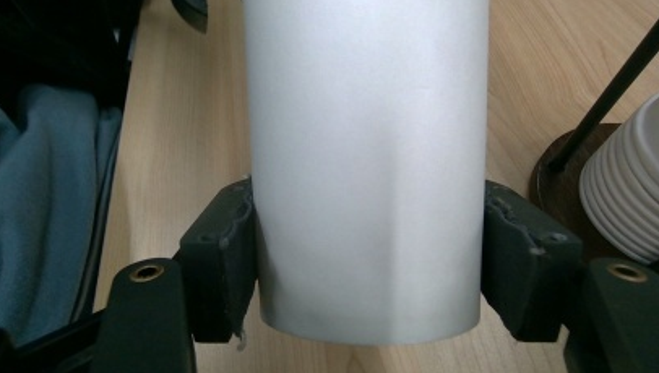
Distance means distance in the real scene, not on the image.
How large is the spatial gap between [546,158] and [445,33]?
0.162 m

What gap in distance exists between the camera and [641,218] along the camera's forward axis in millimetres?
148

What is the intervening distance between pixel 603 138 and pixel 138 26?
1.174 feet

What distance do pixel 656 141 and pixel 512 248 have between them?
0.386 feet

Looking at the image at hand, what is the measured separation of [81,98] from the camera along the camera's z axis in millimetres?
264

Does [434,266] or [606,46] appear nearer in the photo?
[434,266]

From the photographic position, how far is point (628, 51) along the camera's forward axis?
24.9cm

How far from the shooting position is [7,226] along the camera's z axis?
0.152 meters

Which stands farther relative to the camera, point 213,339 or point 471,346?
point 471,346

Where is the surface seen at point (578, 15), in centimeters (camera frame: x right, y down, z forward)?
(19.6, -13.5, 27.2)

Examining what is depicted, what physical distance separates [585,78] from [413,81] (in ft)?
0.793

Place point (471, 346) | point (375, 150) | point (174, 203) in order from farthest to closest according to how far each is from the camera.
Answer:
point (174, 203), point (471, 346), point (375, 150)

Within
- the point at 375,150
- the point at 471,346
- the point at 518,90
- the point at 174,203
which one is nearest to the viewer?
the point at 375,150

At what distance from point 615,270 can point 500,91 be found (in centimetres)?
20.5

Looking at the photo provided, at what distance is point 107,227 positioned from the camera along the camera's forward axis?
0.206m

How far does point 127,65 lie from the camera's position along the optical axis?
311mm

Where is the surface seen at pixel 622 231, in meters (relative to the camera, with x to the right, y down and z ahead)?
(0.133, 0.020, 0.158)

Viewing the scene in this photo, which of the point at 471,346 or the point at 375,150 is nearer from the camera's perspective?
the point at 375,150

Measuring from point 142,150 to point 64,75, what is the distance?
99 mm

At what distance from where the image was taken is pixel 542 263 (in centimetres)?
6.3

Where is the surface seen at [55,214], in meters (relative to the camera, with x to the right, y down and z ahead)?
(-0.137, 0.014, 0.177)

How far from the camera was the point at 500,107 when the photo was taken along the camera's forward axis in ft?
0.756

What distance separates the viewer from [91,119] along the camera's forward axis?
24.1 centimetres
